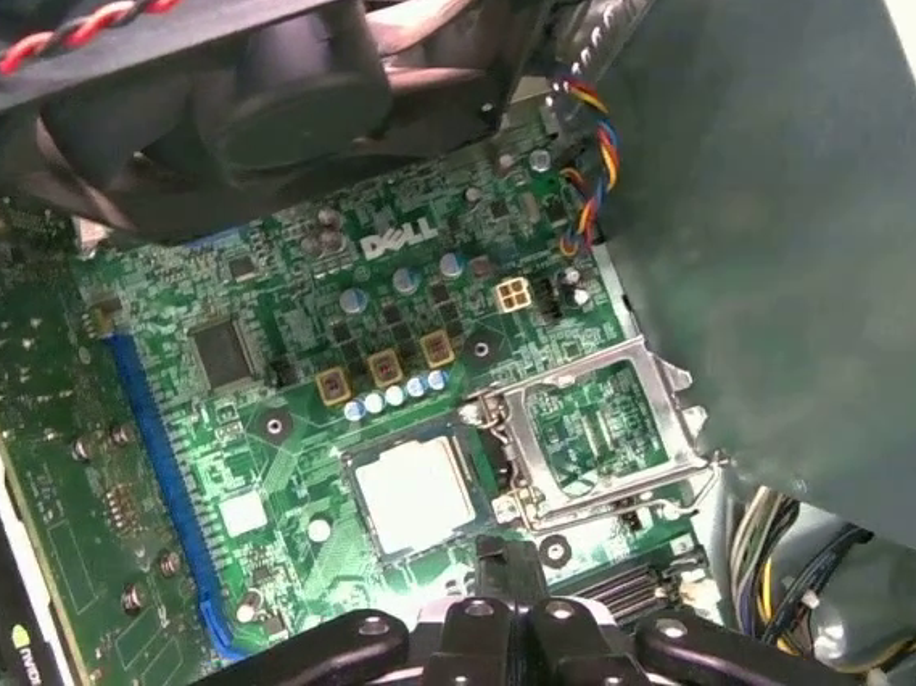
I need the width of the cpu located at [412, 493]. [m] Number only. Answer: 0.034
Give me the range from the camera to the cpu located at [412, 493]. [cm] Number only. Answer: 21.3
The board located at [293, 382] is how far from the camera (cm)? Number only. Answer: 21.7
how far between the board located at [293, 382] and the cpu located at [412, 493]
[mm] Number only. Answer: 55
